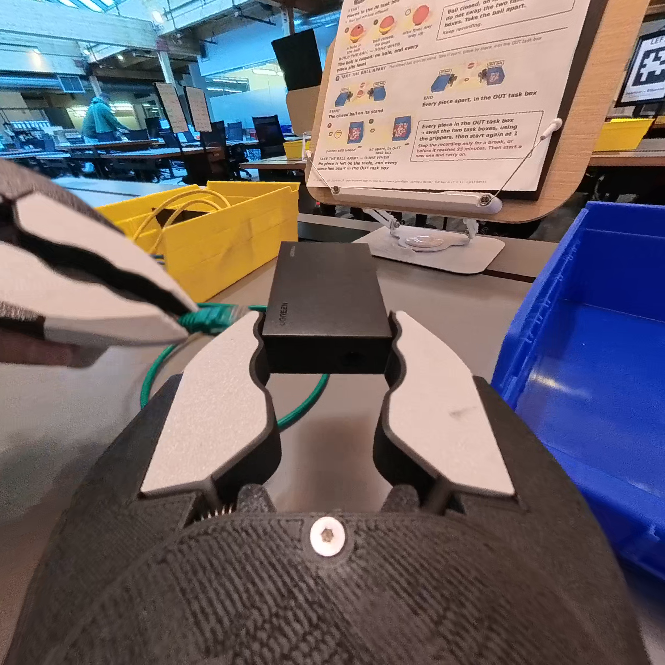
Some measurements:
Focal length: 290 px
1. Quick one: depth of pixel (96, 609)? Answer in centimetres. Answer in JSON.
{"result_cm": 4.2}
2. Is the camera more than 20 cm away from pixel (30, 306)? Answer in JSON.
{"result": false}
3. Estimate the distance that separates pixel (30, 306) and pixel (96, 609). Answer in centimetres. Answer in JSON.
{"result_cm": 12.0}
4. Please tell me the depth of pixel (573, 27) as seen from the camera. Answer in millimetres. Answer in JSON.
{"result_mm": 283}
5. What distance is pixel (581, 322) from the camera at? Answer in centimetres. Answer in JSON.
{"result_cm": 29.7}
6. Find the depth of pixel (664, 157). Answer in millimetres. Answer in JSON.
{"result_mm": 1044}
